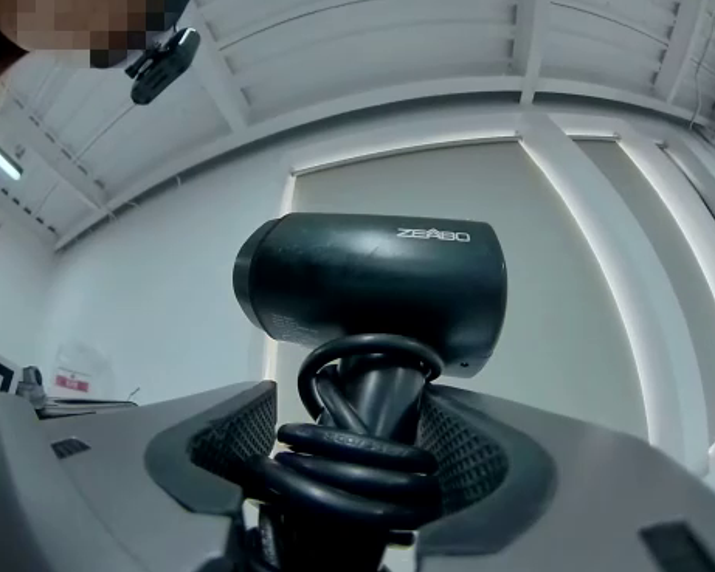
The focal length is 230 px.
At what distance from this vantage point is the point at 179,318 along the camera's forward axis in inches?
41.98

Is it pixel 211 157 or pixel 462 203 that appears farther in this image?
pixel 211 157

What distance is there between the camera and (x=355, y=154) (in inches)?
56.15

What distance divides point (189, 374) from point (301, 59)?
1.910 metres

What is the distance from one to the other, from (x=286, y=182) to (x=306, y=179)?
0.155 meters

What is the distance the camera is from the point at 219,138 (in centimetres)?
129.8

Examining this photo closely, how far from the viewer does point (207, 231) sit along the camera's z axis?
1268mm

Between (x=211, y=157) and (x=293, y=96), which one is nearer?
(x=293, y=96)

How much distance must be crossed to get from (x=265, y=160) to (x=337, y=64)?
0.808 metres

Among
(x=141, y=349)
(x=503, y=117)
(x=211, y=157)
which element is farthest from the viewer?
(x=211, y=157)

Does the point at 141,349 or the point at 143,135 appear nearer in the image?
the point at 141,349

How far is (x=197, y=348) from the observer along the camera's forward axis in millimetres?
980

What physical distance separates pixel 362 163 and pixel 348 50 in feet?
2.465

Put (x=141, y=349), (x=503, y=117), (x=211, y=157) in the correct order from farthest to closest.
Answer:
(x=211, y=157) → (x=503, y=117) → (x=141, y=349)

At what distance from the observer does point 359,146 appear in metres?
1.381

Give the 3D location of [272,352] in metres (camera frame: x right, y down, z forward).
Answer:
(-0.371, 0.298, 0.980)

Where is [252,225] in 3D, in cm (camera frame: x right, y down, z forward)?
(-58.6, -33.2, 120.0)

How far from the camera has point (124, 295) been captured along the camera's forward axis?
1.251 metres

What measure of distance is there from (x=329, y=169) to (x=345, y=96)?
0.485m

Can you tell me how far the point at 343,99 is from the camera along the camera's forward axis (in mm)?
1193

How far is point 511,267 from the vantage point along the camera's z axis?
0.960 metres

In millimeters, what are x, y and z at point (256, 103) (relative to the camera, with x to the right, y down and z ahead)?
(-695, -1274, 1273)

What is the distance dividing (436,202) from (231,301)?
116.7 cm
